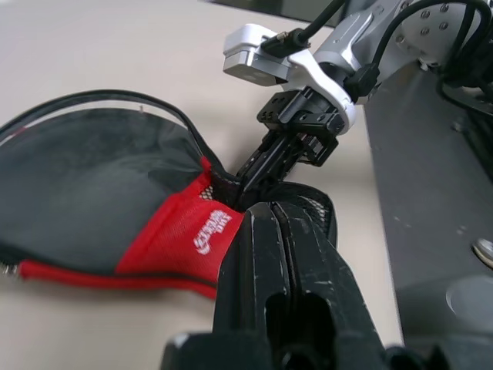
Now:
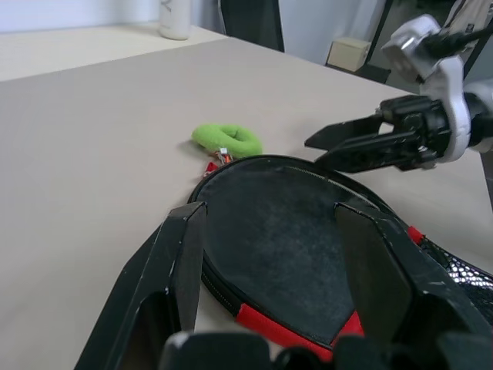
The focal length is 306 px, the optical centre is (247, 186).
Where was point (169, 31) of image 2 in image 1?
out of view
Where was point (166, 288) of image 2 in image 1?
on the gripper
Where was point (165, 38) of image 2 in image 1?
out of view
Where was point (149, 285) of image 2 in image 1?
on the gripper
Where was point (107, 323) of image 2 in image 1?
on the gripper
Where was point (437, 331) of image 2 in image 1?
on the gripper
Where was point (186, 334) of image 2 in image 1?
on the gripper
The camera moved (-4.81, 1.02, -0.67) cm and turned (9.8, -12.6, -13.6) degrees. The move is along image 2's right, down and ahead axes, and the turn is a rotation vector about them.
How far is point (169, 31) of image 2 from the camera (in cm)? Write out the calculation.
In image 1: out of view, so can't triangulate
Depth by eye ≈ 75.0 cm
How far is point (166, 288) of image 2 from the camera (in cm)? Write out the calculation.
In image 1: it moves with the camera, so can't triangulate
Depth by eye ≈ 6.1 cm
